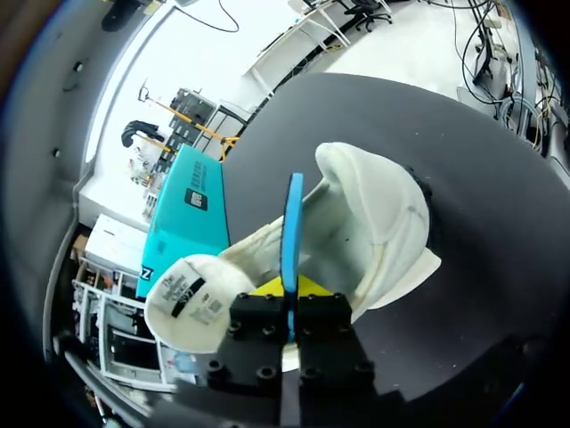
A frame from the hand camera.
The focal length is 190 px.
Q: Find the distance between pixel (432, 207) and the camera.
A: 12.9 centimeters
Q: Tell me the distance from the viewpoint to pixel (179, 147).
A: 225.5 centimeters
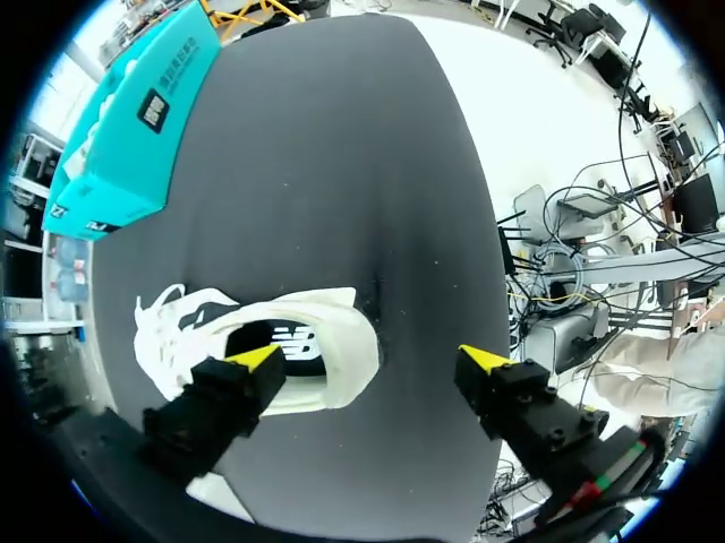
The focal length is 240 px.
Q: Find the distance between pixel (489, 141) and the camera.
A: 105.2 centimeters
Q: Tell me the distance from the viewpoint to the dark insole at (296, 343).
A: 18.5 centimeters
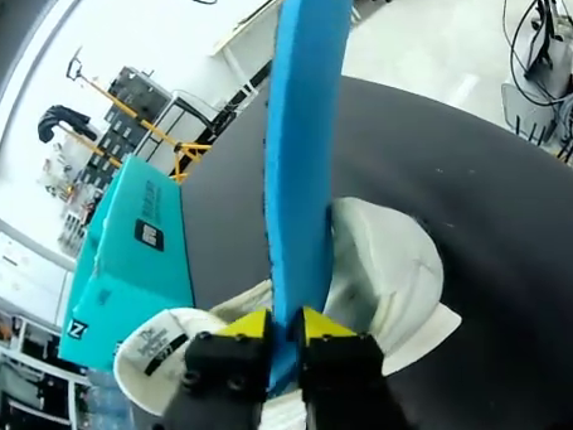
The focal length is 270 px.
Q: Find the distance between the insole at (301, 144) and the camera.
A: 9.0 centimeters
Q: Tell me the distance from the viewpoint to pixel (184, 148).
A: 236.4 centimeters
